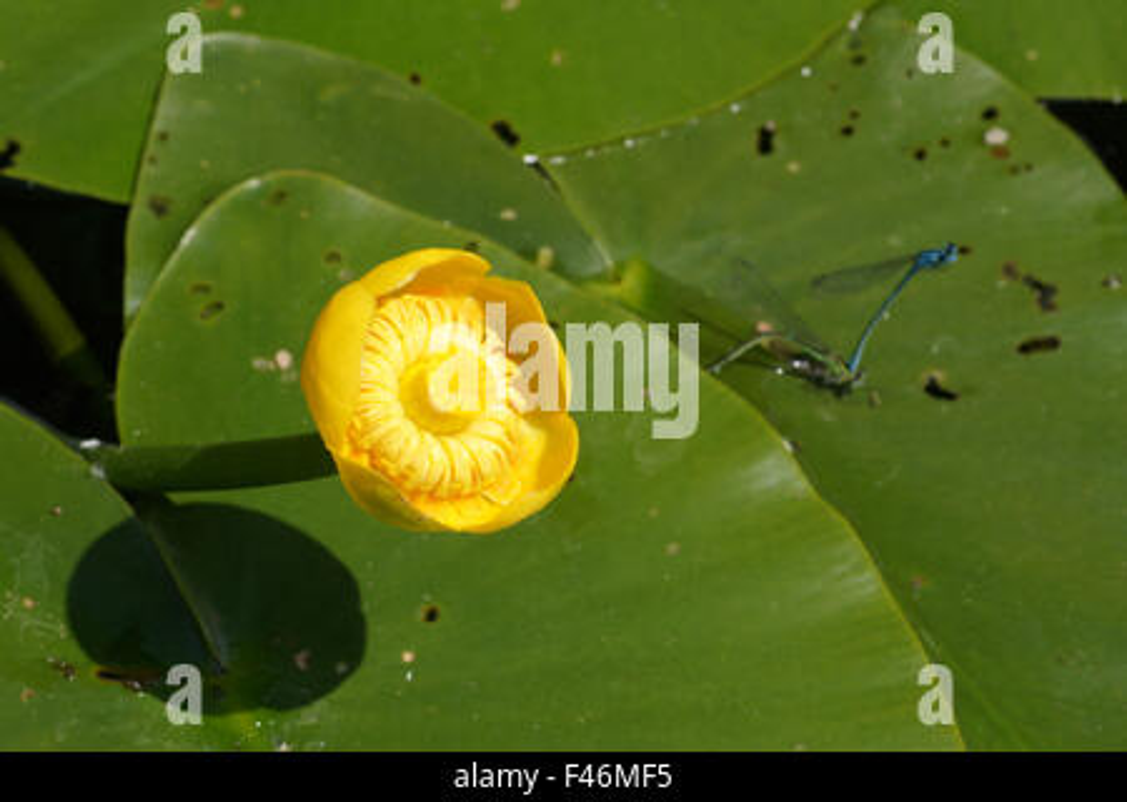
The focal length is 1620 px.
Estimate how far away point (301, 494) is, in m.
0.244
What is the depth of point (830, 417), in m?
0.274
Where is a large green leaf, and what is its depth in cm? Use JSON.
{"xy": [557, 587], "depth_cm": 24.4}
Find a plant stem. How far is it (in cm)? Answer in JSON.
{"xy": [211, 464], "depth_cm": 23.4}
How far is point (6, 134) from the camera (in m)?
0.272
